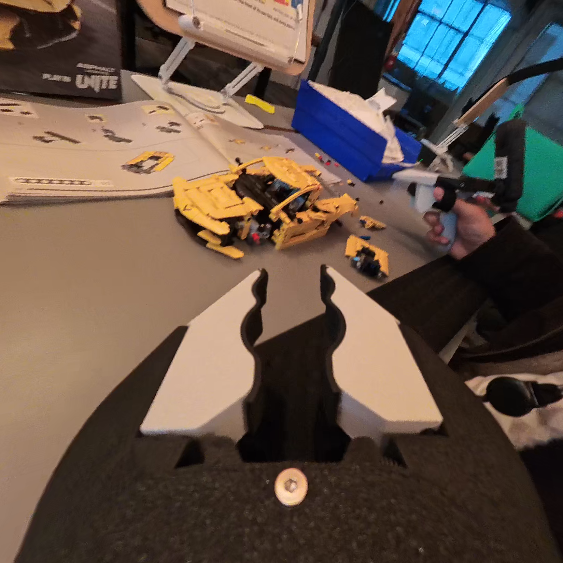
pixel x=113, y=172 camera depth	33.0 cm.
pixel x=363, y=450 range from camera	5.5 cm.
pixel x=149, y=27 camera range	213.7 cm.
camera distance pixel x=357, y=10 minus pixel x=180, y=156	88.9 cm.
